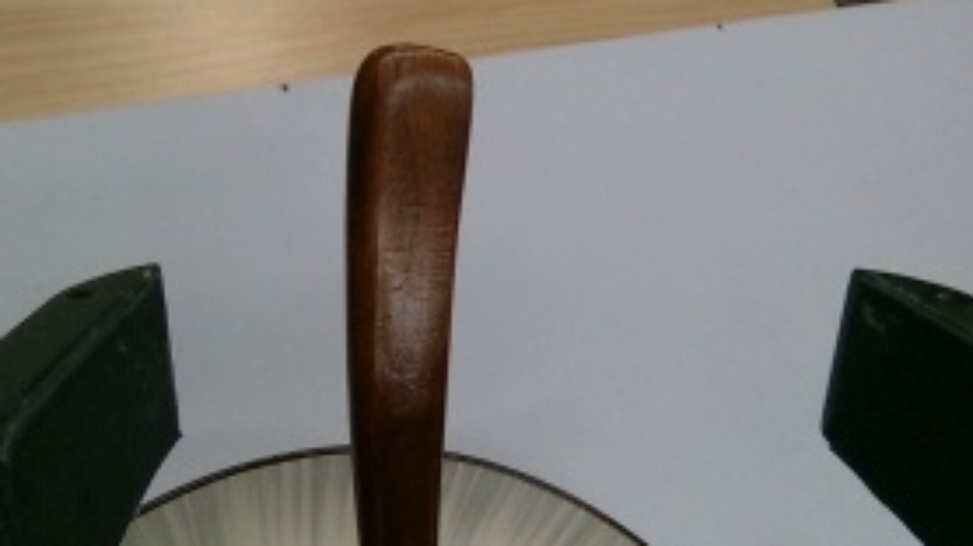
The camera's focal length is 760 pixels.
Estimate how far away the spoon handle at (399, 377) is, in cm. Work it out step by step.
Physical span ≈ 1.2 cm
Edges: (353, 375), (447, 380)
Apparent span = √((447 - 353)² + (380 - 375)²) = 94 px
Distance = focal length × physical span / apparent span = 760 × 1.2 / 94 = 9.7 cm
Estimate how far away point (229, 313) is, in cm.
20.4
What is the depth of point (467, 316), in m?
0.224
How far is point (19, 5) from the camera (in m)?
0.262
